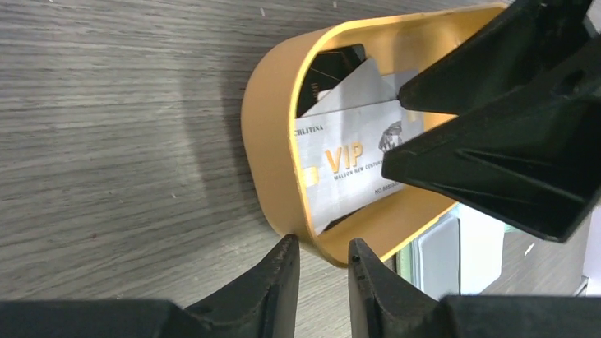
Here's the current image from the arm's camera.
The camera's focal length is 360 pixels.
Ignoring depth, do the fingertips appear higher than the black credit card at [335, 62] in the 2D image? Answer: no
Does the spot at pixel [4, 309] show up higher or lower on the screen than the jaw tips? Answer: lower
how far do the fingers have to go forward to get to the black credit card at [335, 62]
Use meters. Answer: 0.08
